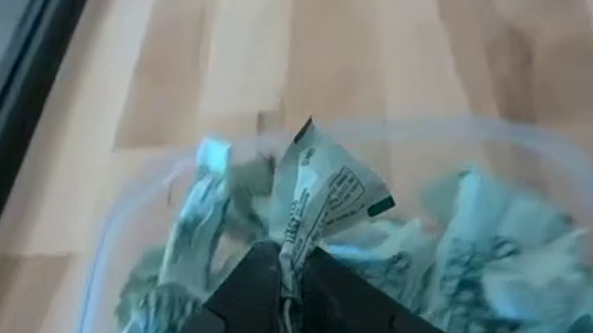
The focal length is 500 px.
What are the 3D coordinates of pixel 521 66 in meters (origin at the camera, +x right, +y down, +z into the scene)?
(0.093, -0.041, 0.217)

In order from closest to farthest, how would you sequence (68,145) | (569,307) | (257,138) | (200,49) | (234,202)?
(569,307)
(234,202)
(257,138)
(68,145)
(200,49)

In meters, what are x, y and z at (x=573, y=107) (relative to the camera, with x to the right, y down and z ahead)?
(0.105, -0.022, 0.201)

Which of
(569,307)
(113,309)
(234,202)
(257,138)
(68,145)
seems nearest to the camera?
(569,307)

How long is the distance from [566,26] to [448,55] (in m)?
0.049

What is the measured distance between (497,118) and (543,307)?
4.03 inches

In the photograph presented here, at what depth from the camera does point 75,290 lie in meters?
0.196

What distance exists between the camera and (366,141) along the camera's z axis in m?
0.211

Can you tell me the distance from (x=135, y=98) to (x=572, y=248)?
206mm

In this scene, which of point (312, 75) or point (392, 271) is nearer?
point (392, 271)

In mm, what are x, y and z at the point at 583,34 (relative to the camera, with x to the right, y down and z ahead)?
(118, -55, 221)

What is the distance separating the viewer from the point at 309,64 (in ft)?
0.796

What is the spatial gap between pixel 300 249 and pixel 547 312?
0.062 meters

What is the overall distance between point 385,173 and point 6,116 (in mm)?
192

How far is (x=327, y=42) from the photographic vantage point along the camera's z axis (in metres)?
0.249

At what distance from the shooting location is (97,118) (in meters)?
0.252

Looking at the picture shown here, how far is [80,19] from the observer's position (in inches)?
12.07

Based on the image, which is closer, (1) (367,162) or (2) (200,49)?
(1) (367,162)

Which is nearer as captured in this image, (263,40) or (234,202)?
(234,202)

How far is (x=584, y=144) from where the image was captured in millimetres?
192

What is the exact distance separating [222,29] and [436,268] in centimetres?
18.9

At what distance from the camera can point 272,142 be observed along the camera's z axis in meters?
0.220

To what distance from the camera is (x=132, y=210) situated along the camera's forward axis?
8.42 inches
